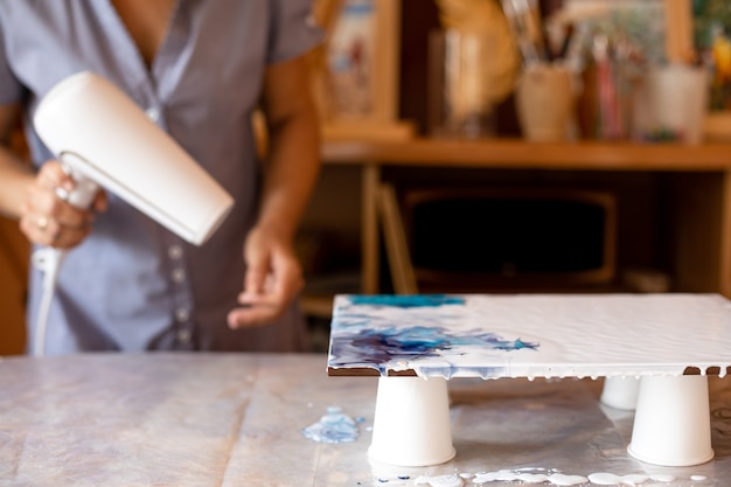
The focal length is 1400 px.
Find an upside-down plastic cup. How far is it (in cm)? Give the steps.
Position in the image: (412, 422)
Endpoints: (410, 466), (413, 377)
Apparent span = √((413 - 410)² + (466 - 377)²) = 89 px
True span ≈ 7.8 cm
Distance = focal length · true span / apparent span = 1400 · 7.8 / 89 = 122.7 cm
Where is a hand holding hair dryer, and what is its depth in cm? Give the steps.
Position in the image: (122, 167)
Endpoints: (51, 90), (196, 244)
Apparent span = √((196 - 51)² + (244 - 90)²) = 212 px
True span ≈ 21.6 cm
Distance = focal length · true span / apparent span = 1400 · 21.6 / 212 = 142.6 cm
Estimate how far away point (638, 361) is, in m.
1.177
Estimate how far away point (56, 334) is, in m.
1.714
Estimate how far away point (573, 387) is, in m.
1.434
